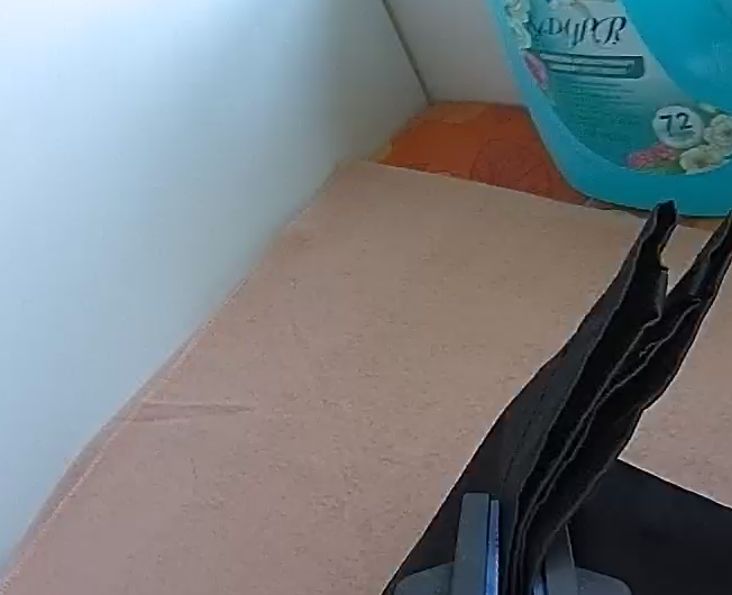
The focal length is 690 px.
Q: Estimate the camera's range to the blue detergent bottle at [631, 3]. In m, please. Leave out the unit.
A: 0.287
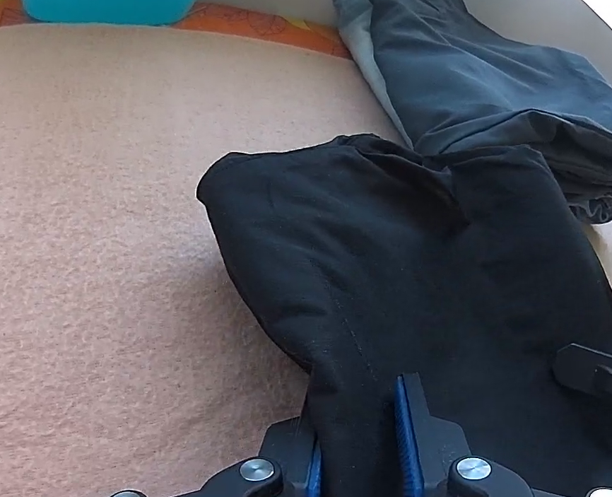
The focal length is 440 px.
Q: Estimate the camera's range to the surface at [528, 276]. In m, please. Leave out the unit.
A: 0.176
